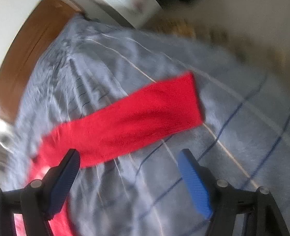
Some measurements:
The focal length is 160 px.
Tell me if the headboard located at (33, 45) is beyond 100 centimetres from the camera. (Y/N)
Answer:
Y
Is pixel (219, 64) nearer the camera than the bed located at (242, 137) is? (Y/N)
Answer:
N
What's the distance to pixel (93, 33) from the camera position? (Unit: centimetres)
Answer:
78.4
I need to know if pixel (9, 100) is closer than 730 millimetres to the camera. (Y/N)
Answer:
N
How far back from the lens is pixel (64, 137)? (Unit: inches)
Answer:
14.9
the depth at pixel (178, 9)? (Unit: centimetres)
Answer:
127.1
